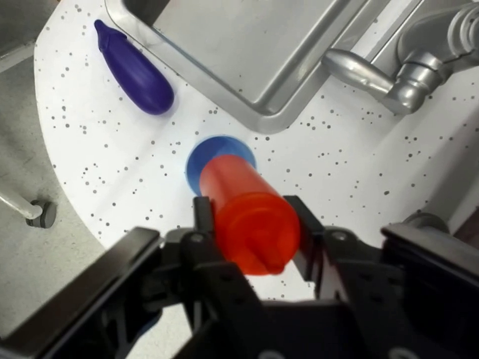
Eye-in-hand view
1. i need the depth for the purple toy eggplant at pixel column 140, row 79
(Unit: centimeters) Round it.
27 cm.
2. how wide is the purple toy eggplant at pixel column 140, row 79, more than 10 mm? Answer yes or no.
Yes.
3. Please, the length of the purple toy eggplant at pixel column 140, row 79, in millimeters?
76 mm.
